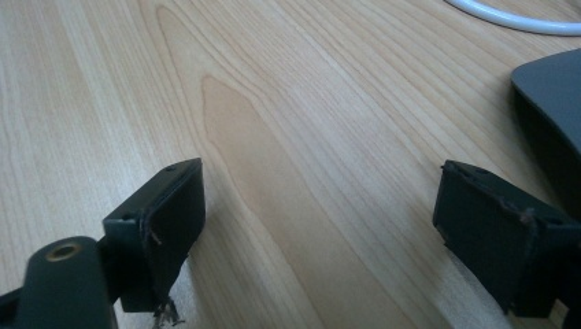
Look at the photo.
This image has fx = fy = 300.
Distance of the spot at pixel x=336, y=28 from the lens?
15.0 centimetres
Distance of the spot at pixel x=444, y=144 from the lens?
11.9 centimetres
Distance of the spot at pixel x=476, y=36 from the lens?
14.7 centimetres
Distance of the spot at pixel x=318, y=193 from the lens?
10.9 centimetres
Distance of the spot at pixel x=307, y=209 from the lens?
10.7 centimetres
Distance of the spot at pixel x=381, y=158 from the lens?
11.6 centimetres
